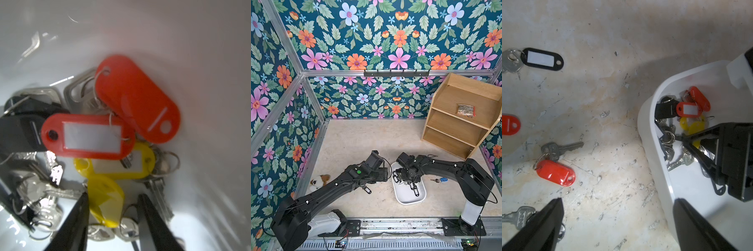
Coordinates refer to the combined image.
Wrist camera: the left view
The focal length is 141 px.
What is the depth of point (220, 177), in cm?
8.5
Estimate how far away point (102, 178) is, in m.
0.083
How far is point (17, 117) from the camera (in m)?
0.073
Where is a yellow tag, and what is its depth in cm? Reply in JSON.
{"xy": [105, 200], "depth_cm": 8.5}
